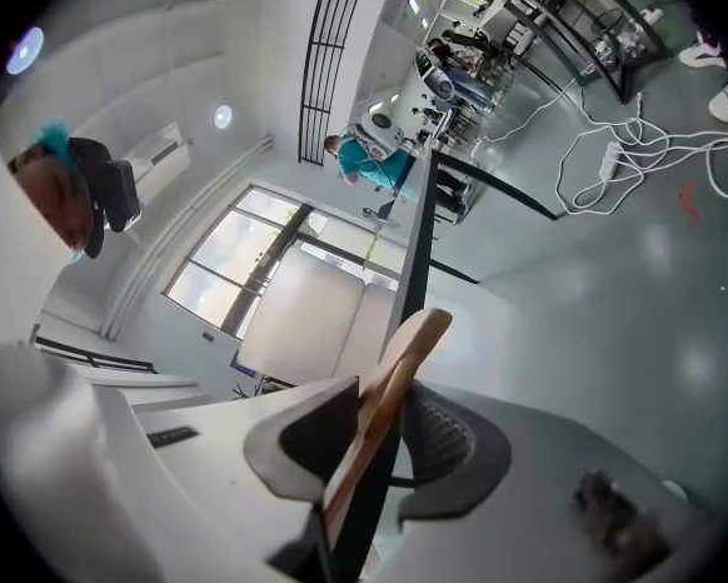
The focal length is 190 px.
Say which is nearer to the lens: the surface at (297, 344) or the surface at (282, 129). Comparing the surface at (297, 344) with the surface at (282, 129), the nearer to the camera is the surface at (297, 344).
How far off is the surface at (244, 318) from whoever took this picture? From the viewpoint of this photo, the surface at (244, 318) is 3.25m away.
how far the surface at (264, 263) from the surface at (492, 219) Straight-line distance, the surface at (264, 263) to the surface at (492, 219): 3.89m.
